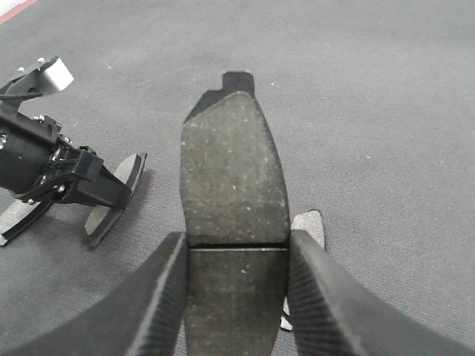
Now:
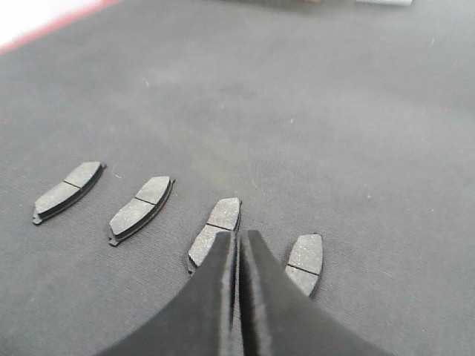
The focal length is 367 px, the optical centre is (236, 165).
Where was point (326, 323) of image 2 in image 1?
on the gripper
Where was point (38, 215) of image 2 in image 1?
[2, 235]
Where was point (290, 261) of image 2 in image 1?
hidden
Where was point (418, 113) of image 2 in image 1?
[413, 53]
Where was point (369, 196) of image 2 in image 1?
[368, 156]
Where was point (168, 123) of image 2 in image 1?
[137, 108]
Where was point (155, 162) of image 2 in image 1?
[126, 155]
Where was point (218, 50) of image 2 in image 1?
[183, 16]
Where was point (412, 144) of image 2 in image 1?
[410, 90]
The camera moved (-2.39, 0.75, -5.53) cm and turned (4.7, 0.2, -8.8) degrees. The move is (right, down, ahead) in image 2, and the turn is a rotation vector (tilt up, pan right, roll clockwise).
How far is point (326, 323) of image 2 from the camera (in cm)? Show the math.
Same point in image 1: it moves with the camera, so can't triangulate
Depth ~ 6.9 cm
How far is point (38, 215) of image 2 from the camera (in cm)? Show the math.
Same point in image 1: (2, 235)
Lens distortion: small
Without the rotation = (2, 235) rotated by (-4.7, -0.2, 8.8) degrees = (-14, 229)
Disparity in x = -14 - 38 = -52 px
Pixels from centre = -14 - 236 = -250 px
Depth = (focal length * move right - pixels from centre * move ahead) / disparity = (367 * (-2.39) - (-250) * (-5.53)) / (-52) = (-877.13 - 1382.5) / (-52) = -2259.63 / (-52) = 43.5 cm
